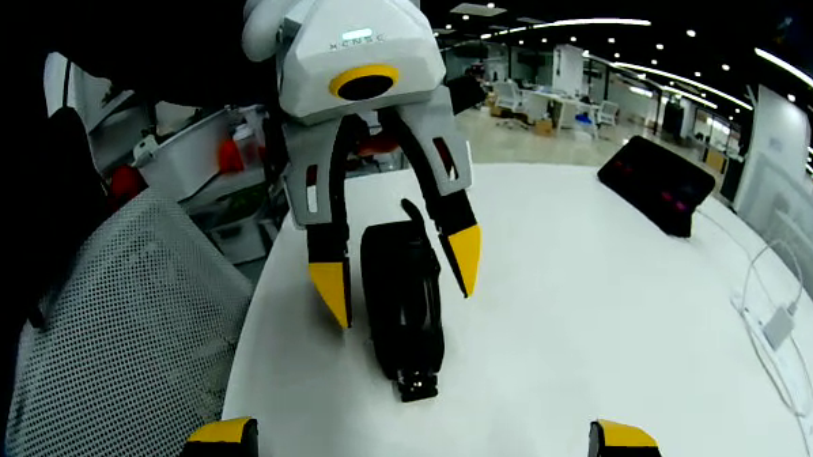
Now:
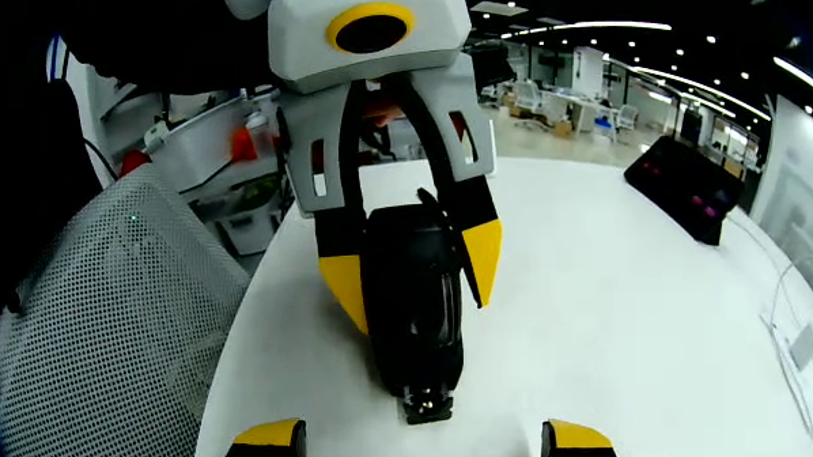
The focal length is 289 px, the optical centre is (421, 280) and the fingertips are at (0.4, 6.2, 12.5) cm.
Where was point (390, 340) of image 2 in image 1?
[384, 331]
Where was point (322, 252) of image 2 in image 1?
[312, 259]
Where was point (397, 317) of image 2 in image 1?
[389, 311]
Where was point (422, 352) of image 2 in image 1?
[411, 339]
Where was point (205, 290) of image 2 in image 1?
[214, 300]
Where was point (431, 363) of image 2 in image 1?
[419, 348]
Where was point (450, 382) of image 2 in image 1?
[435, 366]
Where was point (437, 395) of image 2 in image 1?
[425, 377]
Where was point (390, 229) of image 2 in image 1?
[385, 243]
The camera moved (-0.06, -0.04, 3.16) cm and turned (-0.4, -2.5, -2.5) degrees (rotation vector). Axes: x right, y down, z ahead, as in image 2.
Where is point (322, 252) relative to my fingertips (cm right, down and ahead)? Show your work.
Match in image 1: (312, 259)
Lens distortion: small
Without the rotation = (312, 259) rotated by (0.4, 2.5, 2.5) degrees = (327, 253)
Shift in x = 327 - 322 = 5 px, too small to triangulate
Estimated depth ~ 14.0 cm
Right of the camera ~ -5.0 cm
Down from the camera ~ -1.4 cm
Offset = (right, down, depth) - fingertips = (-5.0, -1.4, 14.0) - (0.4, 6.2, 12.5) = (-5.4, -7.6, 1.5) cm
Between the fingers? no
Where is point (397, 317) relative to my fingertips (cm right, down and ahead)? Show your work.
Match in image 1: (389, 311)
Lens distortion: small
Without the rotation = (389, 311) rotated by (0.4, 2.5, 2.5) degrees = (400, 308)
Shift in y = 308 - 317 = -9 px, too small to triangulate
Estimated depth ~ 13.2 cm
Right of the camera = (x - centre x) * depth / focal length = (397 - 421) * 13.2 / 289 = -1.1 cm
Down from the camera = (y - centre y) * depth / focal length = (317 - 280) * 13.2 / 289 = 1.7 cm
Offset = (right, down, depth) - fingertips = (-1.1, 1.7, 13.2) - (0.4, 6.2, 12.5) = (-1.5, -4.5, 0.7) cm
Between the fingers? no
